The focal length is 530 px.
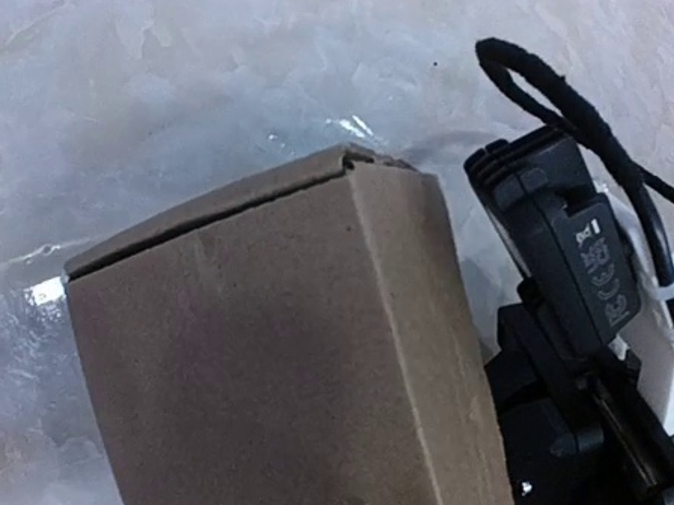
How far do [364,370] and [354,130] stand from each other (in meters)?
0.140

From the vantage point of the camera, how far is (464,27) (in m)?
0.247

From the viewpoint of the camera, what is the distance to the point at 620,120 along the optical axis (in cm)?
28.4

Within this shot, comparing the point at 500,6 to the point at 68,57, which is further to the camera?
the point at 500,6

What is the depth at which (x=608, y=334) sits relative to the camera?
0.116 metres

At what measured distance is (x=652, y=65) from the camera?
1.026 ft

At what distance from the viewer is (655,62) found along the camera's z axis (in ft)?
1.038

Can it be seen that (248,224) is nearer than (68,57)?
Yes

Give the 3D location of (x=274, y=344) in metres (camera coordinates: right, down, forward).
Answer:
(-0.012, 0.018, 0.100)

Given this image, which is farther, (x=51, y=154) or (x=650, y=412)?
(x=51, y=154)

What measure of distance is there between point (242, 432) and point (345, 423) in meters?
0.025

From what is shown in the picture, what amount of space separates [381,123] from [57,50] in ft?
0.441

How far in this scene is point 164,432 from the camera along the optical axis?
118 millimetres

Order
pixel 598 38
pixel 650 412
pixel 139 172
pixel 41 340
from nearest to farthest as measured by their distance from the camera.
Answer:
pixel 650 412 → pixel 41 340 → pixel 139 172 → pixel 598 38

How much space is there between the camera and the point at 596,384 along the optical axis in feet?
0.482

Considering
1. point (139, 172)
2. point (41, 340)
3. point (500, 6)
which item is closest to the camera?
point (41, 340)

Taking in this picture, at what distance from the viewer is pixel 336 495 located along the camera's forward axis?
9.6 cm

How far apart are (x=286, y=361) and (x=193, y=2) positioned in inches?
6.51

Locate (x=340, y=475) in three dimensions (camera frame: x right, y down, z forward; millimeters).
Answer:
(0, 42, 95)

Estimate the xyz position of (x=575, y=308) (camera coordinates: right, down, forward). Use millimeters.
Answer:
(55, 13, 113)

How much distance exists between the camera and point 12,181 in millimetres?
162

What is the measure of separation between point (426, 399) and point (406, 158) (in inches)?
5.65

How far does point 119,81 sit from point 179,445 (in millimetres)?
135
